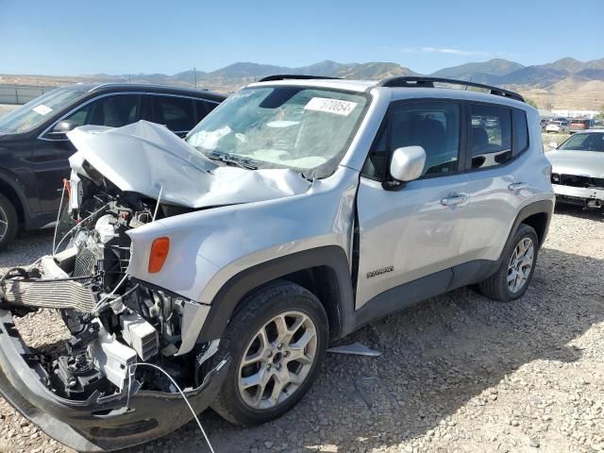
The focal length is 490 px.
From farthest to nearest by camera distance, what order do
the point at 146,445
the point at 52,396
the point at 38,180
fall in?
the point at 38,180 > the point at 146,445 > the point at 52,396

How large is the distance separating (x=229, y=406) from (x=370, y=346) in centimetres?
153

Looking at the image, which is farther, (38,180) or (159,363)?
(38,180)

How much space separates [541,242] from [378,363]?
102 inches

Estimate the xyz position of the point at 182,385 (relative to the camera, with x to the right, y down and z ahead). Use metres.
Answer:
(-0.59, 0.78, 2.43)

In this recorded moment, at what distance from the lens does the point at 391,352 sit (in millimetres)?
3779

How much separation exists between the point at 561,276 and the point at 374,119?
3903 mm

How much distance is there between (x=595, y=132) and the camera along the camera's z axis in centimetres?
1046

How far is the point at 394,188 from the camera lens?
3.18 m

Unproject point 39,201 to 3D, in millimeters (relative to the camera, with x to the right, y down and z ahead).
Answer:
(-2946, -280, 5527)

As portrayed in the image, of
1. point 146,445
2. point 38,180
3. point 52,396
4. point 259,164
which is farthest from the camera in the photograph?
point 38,180

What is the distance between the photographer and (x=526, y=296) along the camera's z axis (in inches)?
200

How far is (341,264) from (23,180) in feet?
13.8

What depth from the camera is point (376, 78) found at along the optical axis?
3641mm

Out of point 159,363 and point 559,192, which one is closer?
point 159,363

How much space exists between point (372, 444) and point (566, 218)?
780cm

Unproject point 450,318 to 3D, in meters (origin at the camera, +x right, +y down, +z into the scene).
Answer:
(1.34, 0.83, 4.45)

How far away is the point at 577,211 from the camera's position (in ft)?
31.9

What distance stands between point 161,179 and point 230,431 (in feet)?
4.77

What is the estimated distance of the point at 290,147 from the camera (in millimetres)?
3275

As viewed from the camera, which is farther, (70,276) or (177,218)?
(70,276)

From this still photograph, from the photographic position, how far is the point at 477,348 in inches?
157

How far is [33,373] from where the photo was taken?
2215 mm
